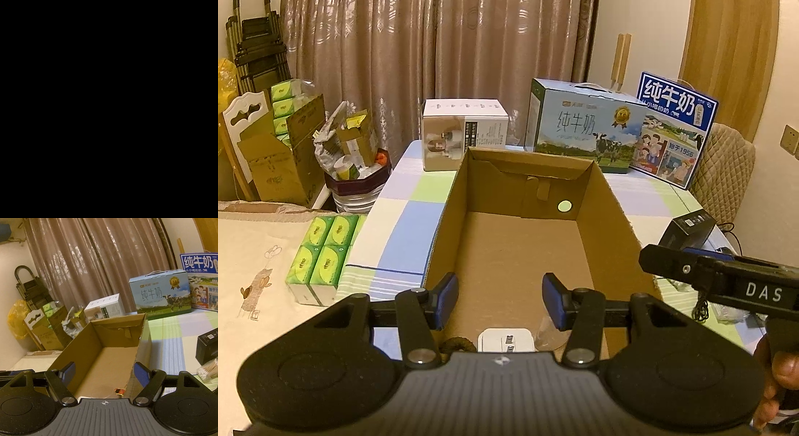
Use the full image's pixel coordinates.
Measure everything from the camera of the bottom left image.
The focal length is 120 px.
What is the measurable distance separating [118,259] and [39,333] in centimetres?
121.0

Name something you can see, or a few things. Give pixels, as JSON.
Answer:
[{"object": "black box", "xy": [214, 347]}]

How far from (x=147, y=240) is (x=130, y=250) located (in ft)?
0.788

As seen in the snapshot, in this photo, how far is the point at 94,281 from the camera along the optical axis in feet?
5.090

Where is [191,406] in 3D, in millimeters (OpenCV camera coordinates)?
(42, 39, 43)

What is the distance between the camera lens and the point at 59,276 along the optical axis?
1609 mm

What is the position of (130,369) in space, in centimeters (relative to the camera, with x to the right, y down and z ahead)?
(6.7, 13.0, 36.7)

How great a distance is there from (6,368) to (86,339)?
1442mm

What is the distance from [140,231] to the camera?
105.3cm

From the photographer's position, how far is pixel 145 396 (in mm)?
59

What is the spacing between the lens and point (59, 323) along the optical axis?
48.16 inches

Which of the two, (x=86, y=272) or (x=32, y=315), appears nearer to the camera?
(x=32, y=315)

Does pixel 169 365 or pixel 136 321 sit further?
pixel 136 321

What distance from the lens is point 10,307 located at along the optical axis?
1277mm

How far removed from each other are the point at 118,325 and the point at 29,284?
1.793 metres

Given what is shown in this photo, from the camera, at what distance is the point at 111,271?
1395 mm

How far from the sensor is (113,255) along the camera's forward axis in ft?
4.304

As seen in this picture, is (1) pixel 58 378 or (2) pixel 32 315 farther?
(2) pixel 32 315
